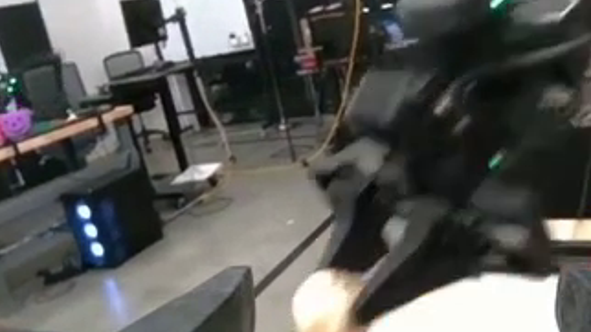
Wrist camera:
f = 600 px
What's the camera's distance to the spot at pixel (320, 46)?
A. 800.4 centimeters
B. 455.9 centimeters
B
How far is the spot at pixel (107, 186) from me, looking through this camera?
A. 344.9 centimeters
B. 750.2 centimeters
A
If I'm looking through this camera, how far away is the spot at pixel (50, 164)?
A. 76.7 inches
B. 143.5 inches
B
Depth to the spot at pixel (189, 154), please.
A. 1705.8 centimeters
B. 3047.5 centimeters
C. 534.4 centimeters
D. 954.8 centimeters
C
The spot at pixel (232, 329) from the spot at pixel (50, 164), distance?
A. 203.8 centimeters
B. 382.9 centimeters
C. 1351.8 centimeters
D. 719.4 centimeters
B
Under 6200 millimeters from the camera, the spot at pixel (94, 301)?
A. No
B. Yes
B
